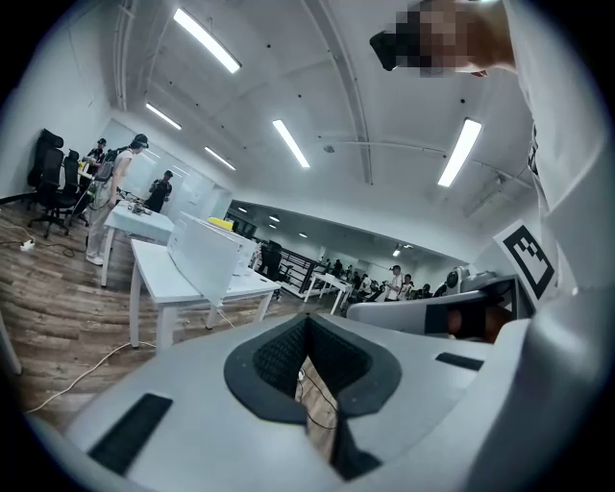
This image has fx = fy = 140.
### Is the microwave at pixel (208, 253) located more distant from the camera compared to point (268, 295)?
no

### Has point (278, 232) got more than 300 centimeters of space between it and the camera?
yes

